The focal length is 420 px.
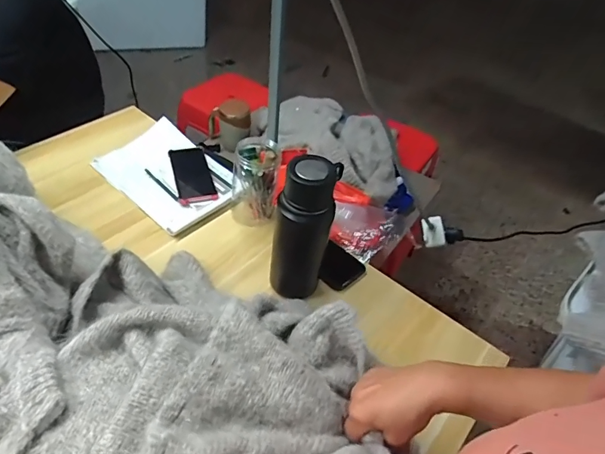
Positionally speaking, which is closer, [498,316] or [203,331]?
[203,331]

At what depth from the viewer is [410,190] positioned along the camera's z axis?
1294 millimetres

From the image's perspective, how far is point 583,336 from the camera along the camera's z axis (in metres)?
0.564

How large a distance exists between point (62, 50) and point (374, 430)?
1030 mm

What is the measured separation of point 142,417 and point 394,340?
448mm

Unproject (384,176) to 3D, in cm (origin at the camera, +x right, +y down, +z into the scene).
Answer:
(19.3, -11.9, 100.7)

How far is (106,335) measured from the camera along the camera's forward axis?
16.26 inches

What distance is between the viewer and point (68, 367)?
1.319 ft

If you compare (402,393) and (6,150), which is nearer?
(402,393)

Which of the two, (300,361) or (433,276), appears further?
(433,276)

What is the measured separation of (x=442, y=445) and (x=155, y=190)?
2.174ft

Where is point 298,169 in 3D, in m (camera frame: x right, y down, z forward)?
(-0.006, -0.074, 0.547)

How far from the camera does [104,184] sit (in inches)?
32.60

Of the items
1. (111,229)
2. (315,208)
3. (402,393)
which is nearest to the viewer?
(402,393)

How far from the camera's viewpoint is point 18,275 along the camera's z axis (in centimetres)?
50.6

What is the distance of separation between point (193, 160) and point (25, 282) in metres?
0.445

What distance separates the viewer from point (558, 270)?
174.1 cm

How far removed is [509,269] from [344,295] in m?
1.251

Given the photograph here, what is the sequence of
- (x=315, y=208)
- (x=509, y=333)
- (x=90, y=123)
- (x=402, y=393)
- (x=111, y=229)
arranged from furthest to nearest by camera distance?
(x=509, y=333)
(x=90, y=123)
(x=111, y=229)
(x=315, y=208)
(x=402, y=393)

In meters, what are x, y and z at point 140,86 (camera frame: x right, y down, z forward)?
(-0.885, -0.765, 2.216)

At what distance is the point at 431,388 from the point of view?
0.411 meters

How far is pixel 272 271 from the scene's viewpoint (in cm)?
68.3

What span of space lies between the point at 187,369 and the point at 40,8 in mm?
930
